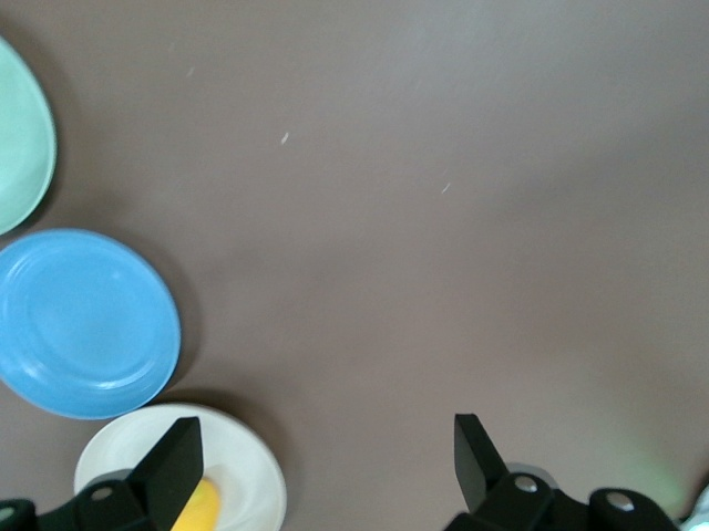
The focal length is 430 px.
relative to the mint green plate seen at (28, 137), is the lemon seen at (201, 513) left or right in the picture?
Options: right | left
right
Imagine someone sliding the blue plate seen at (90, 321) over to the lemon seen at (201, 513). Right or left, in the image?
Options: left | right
right
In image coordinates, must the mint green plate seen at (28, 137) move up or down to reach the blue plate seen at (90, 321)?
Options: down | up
down
